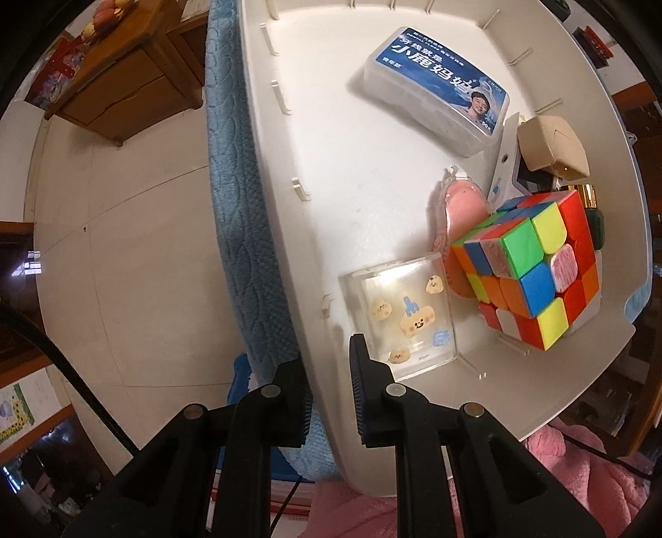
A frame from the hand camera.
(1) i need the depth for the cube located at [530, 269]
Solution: 0.092 m.
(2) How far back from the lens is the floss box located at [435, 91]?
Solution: The camera is 0.121 m from the floss box located at [435, 91].
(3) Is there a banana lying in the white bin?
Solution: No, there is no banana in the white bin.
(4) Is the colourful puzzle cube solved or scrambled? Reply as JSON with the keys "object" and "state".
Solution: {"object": "puzzle cube", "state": "scrambled"}
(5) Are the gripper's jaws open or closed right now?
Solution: They are open.
